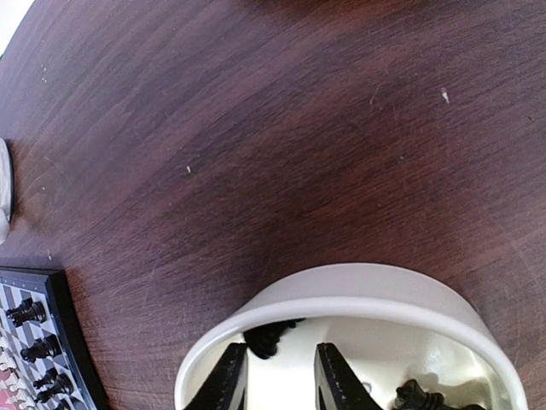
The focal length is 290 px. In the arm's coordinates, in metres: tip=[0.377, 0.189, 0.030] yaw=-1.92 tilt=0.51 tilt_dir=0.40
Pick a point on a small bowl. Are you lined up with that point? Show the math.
Small bowl: pixel (363, 303)
Where the gripper would land: (295, 338)
Error right in the picture ≈ 0.027 m
Error up in the picture ≈ 0.028 m
Picture right, in the arm's axes = (cos(yaw), sin(yaw)) = (cos(-1.92), sin(-1.92)) = (-0.342, -0.940)
Picture up, in the arm's axes = (-sin(yaw), cos(yaw)) = (0.940, -0.342)
Move = error right × picture right + error up × picture up = 0.027 × (-0.342, -0.940) + 0.028 × (0.940, -0.342) = (0.017, -0.035) m
Goal = tip + move = (0.377, 0.189) + (0.017, -0.035) = (0.394, 0.154) m
Length of the move = √(0.017² + (-0.035)²) = 0.039 m
Lined up (within 0.02 m)? 0.039 ≥ 0.02, so no
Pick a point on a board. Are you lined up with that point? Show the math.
Board: pixel (44, 286)
Where the gripper would land: (295, 338)
Error right in the picture ≈ -0.180 m
Error up in the picture ≈ -0.005 m (measured in the arm's xy plane; from this camera angle, the point appears above the landing spot)
Picture right, in the arm's axes = (cos(yaw), sin(yaw)) = (cos(-1.92), sin(-1.92)) = (-0.342, -0.940)
Picture up, in the arm's axes = (-sin(yaw), cos(yaw)) = (0.940, -0.342)
Move = error right × picture right + error up × picture up = -0.180 × (-0.342, -0.940) + (-0.005) × (0.940, -0.342) = (0.057, 0.171) m
Goal = tip + move = (0.377, 0.189) + (0.057, 0.171) = (0.434, 0.360) m
Length of the move = √(0.057² + 0.171²) = 0.180 m
Lined up (within 0.02 m)? 0.180 ≥ 0.02, so no
